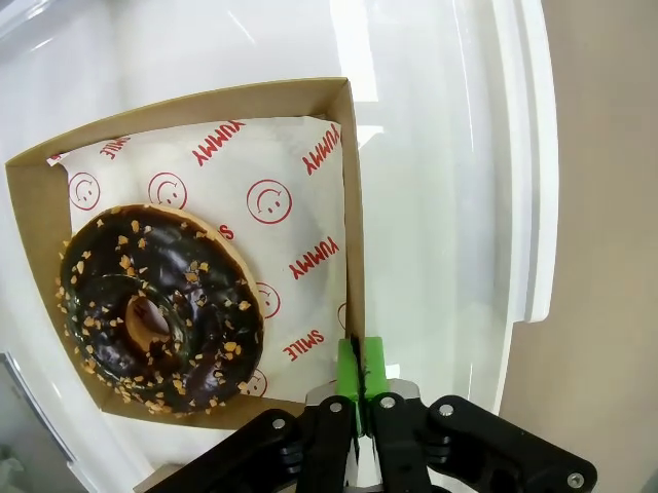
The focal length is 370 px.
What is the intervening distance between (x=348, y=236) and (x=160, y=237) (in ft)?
0.239

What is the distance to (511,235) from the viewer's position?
0.485 ft

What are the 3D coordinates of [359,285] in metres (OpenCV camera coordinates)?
(0.012, 0.012, 0.134)

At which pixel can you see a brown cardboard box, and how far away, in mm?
(206, 114), 128 mm

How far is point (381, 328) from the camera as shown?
171 millimetres

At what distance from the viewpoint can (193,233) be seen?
13.5 cm

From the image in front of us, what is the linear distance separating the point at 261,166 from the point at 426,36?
8.3 cm

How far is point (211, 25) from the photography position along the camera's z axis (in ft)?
0.400

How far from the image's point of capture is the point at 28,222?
12.9 cm

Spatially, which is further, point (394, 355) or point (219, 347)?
point (394, 355)

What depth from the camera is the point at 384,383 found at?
0.116 m

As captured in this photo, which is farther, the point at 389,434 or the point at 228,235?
the point at 228,235

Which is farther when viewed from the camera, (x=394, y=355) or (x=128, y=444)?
(x=128, y=444)

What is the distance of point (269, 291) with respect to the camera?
16.1 cm

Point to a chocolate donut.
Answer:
[155, 307]

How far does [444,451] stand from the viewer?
0.093 m

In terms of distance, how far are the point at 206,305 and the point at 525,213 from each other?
0.132 m

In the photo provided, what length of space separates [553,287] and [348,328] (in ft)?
0.355

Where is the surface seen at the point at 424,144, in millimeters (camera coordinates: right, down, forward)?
(39, -43, 141)
